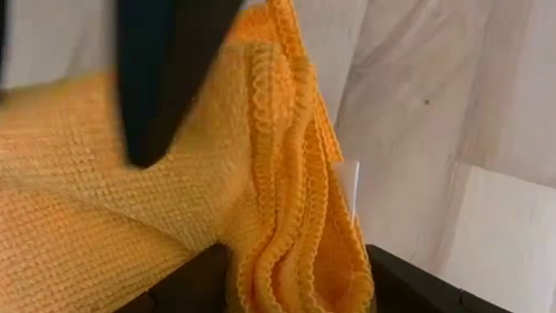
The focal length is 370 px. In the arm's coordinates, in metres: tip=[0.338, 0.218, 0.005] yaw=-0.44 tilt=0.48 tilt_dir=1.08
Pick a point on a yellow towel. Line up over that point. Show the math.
Yellow towel: pixel (77, 227)
Spot straight below the gripper: (298, 258)
Gap right in the picture ≈ -0.063 m
Gap up in the picture ≈ 0.009 m
Picture right, in the arm's axes = (cos(yaw), sin(yaw)) = (cos(-0.44), sin(-0.44)) = (0.905, -0.426)
Picture up, in the arm's axes = (-sin(yaw), cos(yaw)) = (0.426, 0.905)
Move = gap right · picture right + gap up · picture up = -0.063 · (0.905, -0.426) + 0.009 · (0.426, 0.905) = (-0.053, 0.035) m
Goal = tip + move = (0.338, 0.218) + (-0.053, 0.035) = (0.285, 0.253) m
Length of the move = √((-0.053)² + 0.035²) = 0.064 m
Lined up before moving (within 0.02 m)? 0.064 ≥ 0.02, so no
